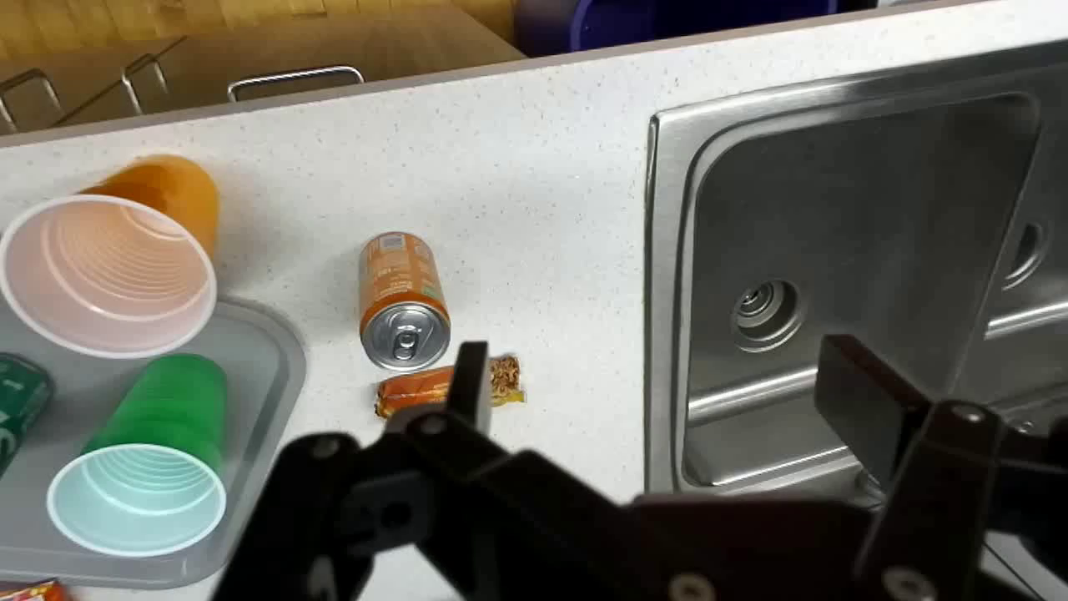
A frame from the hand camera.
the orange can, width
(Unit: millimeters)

roughly 53 mm

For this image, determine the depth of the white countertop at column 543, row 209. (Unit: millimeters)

I'd estimate 477 mm.

